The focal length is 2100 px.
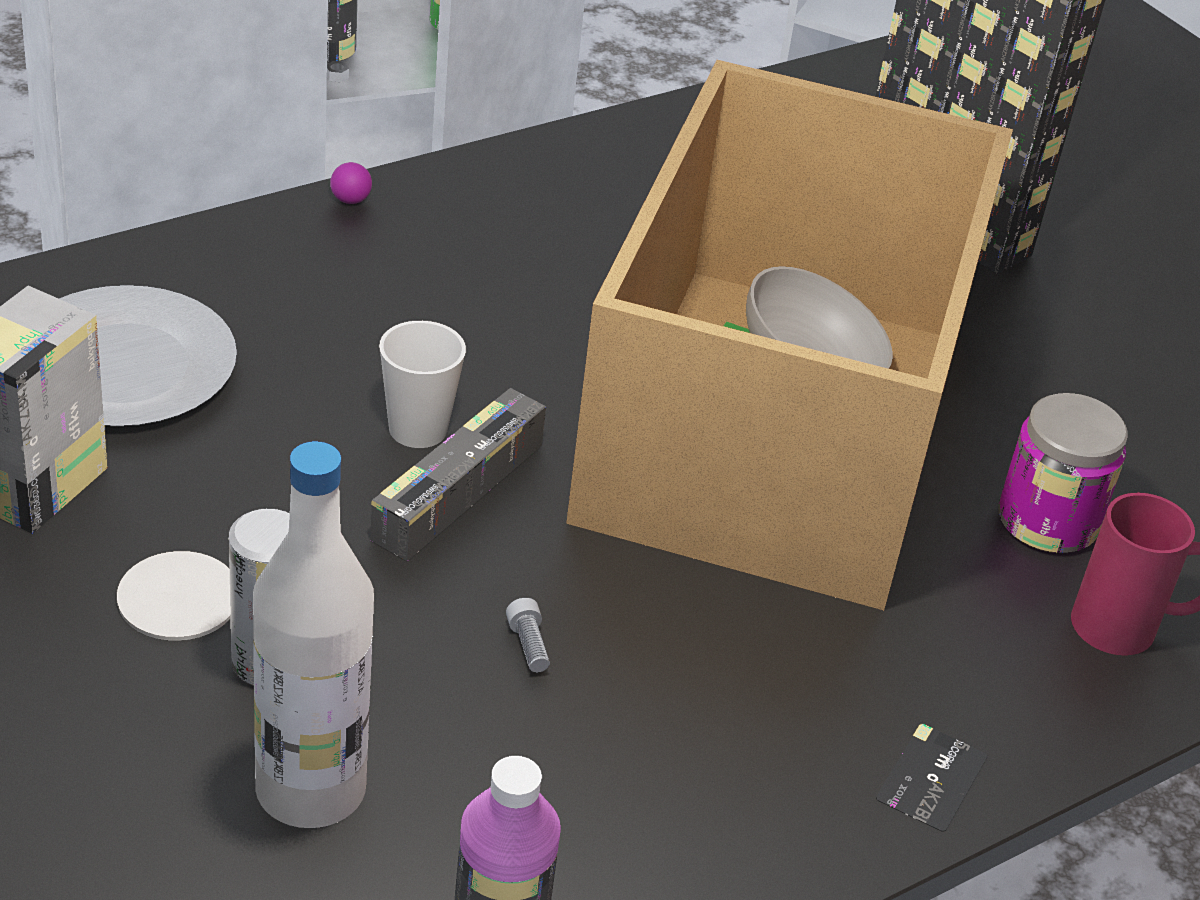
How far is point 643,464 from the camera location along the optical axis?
63.60 inches

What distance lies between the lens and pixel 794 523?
1.61 metres

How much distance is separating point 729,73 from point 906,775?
64.1 centimetres

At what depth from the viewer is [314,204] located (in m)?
1.97

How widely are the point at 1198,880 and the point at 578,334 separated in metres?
1.18

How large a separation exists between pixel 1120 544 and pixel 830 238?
447 mm

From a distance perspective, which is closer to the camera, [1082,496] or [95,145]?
[1082,496]

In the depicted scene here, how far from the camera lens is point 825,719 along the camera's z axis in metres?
1.54

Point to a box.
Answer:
(457, 474)

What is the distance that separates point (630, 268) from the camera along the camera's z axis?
1578mm

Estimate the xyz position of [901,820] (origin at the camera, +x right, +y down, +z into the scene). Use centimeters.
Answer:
(21.2, 26.1, 148.0)

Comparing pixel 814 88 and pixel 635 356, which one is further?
pixel 814 88

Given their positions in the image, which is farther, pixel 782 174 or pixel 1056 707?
pixel 782 174

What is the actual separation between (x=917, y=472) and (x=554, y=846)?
0.43 m

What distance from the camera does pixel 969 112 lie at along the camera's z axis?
194.5cm

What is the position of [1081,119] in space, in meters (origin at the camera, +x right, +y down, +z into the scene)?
(0.511, -0.351, 2.231)

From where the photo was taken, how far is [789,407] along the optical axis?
1.54 meters

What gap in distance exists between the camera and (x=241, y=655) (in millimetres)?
1495

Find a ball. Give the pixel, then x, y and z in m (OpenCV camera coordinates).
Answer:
(351, 183), at (-0.231, -0.248, 1.953)
